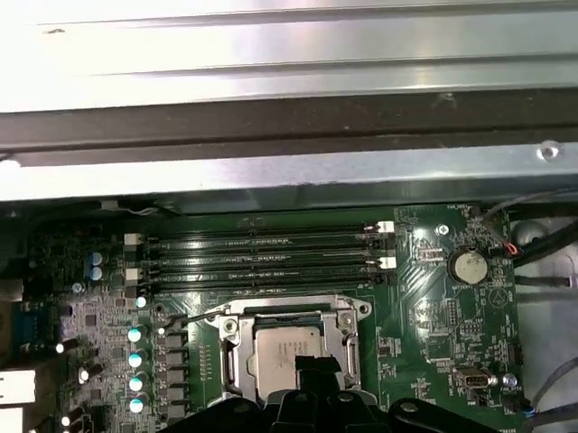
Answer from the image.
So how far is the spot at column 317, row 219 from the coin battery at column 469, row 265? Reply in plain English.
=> Taking depth into account, the spot at column 317, row 219 and the coin battery at column 469, row 265 are 9.7 cm apart.
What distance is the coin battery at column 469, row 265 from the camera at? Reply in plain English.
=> The camera depth at the coin battery at column 469, row 265 is 21.6 cm.
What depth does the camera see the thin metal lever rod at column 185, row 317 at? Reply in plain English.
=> The estimated depth of the thin metal lever rod at column 185, row 317 from the camera is 21.8 cm.
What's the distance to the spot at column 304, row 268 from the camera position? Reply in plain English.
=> In camera coordinates, the spot at column 304, row 268 has a depth of 22.0 cm.
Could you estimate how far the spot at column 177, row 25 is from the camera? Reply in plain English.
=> The distance from the camera to the spot at column 177, row 25 is 25.0 cm.
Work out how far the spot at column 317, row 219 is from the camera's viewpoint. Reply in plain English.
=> The distance from the camera to the spot at column 317, row 219 is 22.2 cm.
